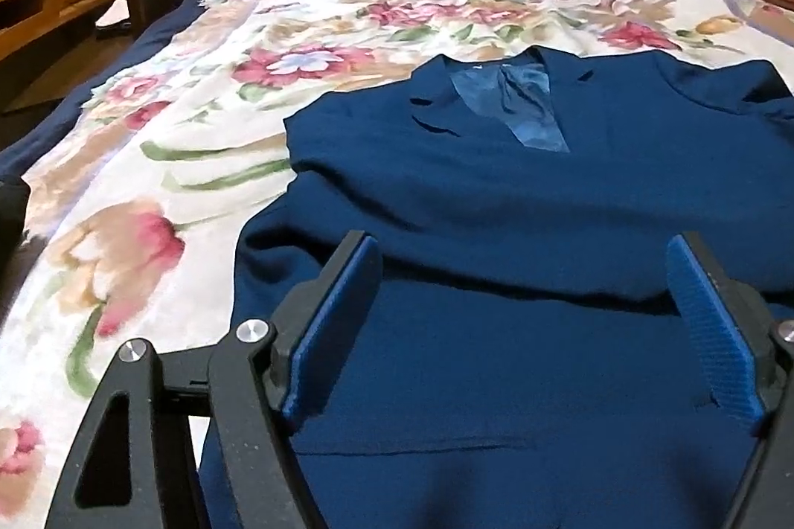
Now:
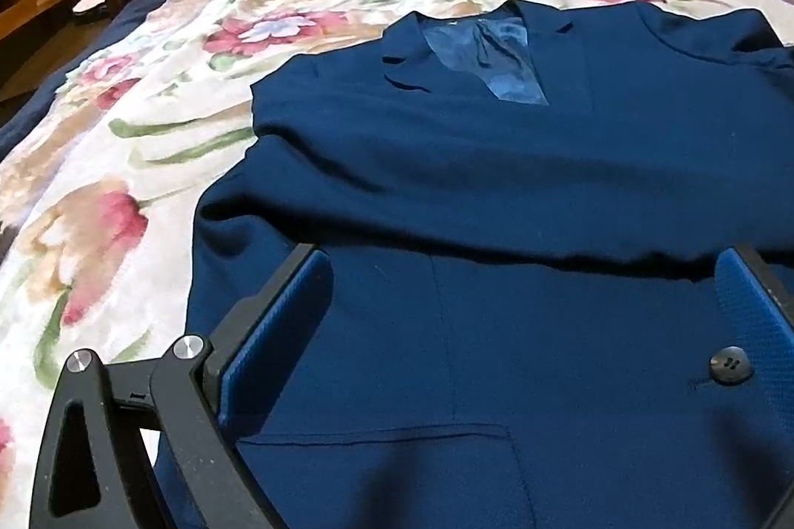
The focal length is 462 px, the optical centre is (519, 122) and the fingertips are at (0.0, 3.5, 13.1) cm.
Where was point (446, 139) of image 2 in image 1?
[476, 181]
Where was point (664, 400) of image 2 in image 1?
[670, 419]
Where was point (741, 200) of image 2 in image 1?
[746, 245]
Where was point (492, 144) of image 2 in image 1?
[520, 188]
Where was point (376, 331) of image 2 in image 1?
[415, 356]
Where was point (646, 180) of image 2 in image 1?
[659, 225]
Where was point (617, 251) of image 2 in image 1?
[632, 289]
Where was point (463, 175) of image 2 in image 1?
[492, 215]
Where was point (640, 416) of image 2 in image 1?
[649, 432]
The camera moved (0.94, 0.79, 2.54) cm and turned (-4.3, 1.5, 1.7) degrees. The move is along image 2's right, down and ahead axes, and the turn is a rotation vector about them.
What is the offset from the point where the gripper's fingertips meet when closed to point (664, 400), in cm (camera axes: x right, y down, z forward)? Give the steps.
Same point in image 1: (670, 419)
Lens distortion: too large to triangulate
Depth: about 14.5 cm
Right of the camera: about 5.5 cm
Down from the camera: about 10.5 cm
Offset = (right, down, depth) - fingertips = (5.5, 10.5, 14.5) - (0.0, 3.5, 13.1) = (5.5, 7.0, 1.4) cm
Between the fingers? no
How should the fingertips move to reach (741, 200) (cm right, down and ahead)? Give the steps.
Same point in image 1: (746, 245)
Lens distortion: too large to triangulate
Depth: about 22.8 cm
Right of the camera: about 12.1 cm
Down from the camera: about 4.3 cm
Offset = (right, down, depth) - fingertips = (12.1, 4.3, 22.8) - (0.0, 3.5, 13.1) = (12.1, 0.8, 9.7) cm
Between the fingers? no
